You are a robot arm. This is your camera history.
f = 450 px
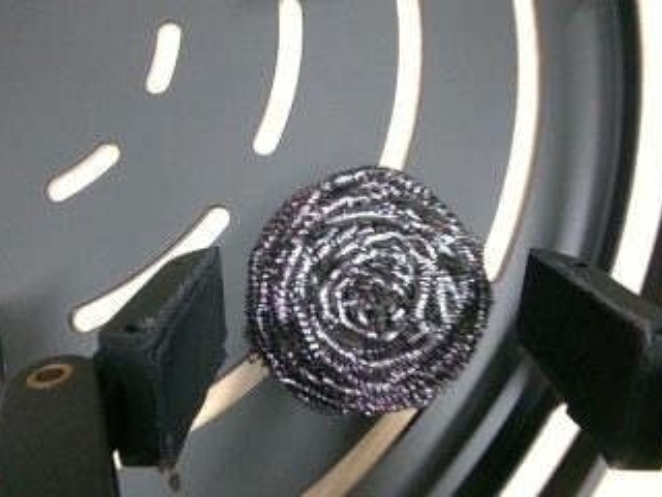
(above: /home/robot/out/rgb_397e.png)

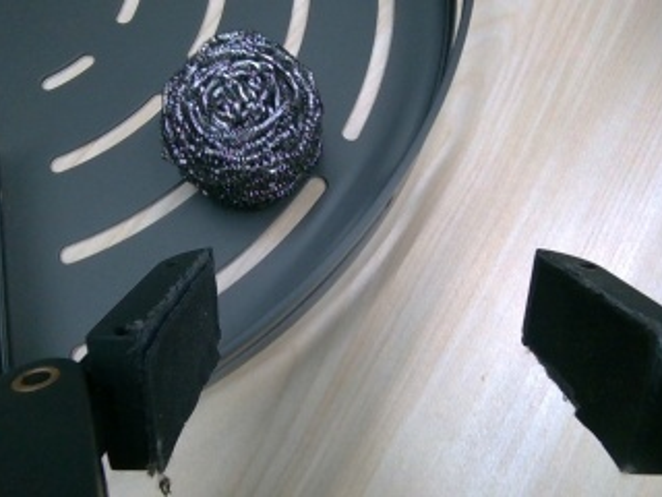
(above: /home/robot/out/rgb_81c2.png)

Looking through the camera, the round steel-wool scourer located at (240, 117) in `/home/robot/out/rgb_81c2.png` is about 149mm away.
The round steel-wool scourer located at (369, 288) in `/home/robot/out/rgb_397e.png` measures 56mm across.
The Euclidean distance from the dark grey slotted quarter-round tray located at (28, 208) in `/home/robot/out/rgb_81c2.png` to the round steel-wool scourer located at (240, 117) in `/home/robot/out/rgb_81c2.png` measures 105mm.
